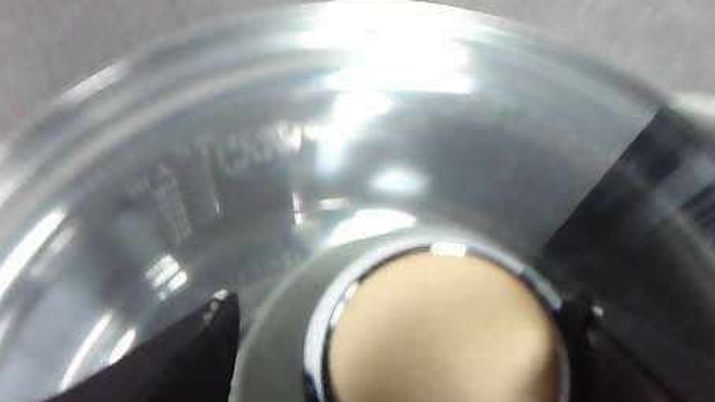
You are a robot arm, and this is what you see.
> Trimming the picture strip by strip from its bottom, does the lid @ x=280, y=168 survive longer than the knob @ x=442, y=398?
Yes
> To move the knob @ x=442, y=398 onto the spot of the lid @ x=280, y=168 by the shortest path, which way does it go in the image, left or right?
Left
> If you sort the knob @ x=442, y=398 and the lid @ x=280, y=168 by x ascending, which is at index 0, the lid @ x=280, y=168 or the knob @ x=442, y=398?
The lid
